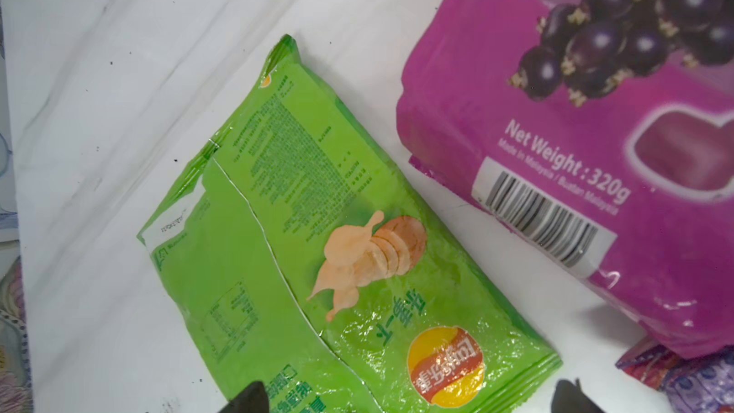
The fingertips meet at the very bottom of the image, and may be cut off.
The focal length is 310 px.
Q: Could you work out how far sideways the hand needs to shift to line up with the green chips bag at column 335, row 299, in centimetres?
A: Left: 4 cm
Q: Is the purple pack at column 676, row 189 beyond where the jaws end up after a 3 cm advance along their pointing direction? Write 1 for yes and 0 for no.
A: 0
Q: quick check: the purple pack at column 676, row 189 left or right of the tool tip
A: Right
Q: If the hand keeps moving straight where it points, how far until the fingertips are level with the green chips bag at column 335, row 299, in centimetres?
A: 6 cm
